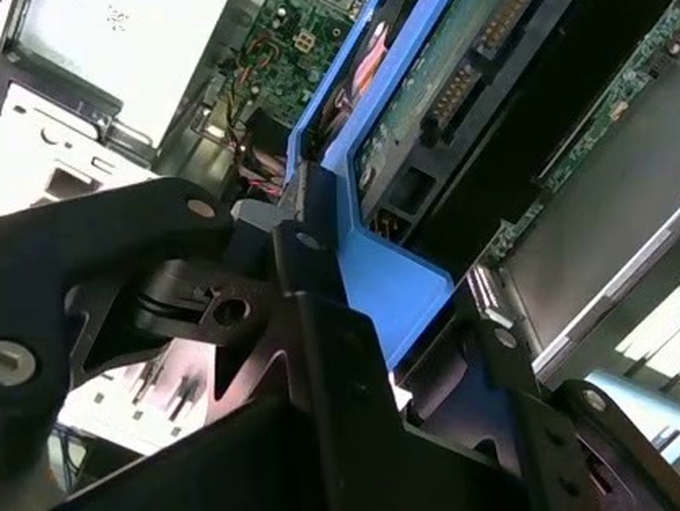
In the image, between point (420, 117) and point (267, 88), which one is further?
point (267, 88)

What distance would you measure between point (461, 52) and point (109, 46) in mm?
212

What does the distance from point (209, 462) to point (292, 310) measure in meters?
0.03

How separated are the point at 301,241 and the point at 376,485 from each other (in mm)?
55

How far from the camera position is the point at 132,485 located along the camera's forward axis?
64 mm

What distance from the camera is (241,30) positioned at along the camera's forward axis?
423 mm

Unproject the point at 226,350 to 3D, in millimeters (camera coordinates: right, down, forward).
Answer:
(-19, 16, 109)

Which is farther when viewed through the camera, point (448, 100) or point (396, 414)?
point (448, 100)

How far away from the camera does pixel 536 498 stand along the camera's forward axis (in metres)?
0.08

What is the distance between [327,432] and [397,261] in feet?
0.20

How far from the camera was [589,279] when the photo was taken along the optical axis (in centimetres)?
37.5

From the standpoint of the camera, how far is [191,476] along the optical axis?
0.222 feet

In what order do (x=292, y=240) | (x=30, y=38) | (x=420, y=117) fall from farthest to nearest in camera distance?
1. (x=30, y=38)
2. (x=420, y=117)
3. (x=292, y=240)

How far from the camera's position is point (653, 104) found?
42.2cm

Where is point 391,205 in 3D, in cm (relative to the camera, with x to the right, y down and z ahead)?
(1.1, -1.0, 13.7)

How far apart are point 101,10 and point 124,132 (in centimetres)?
5.5

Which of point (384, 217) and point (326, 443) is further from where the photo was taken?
point (384, 217)

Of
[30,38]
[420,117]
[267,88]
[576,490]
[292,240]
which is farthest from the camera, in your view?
[267,88]

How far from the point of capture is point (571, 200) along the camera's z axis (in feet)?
1.47

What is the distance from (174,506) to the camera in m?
0.06

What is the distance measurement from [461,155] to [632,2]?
4.0 centimetres

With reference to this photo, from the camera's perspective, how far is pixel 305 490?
7.0 cm

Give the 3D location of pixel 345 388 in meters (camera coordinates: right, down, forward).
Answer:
(0.001, 0.017, 0.081)
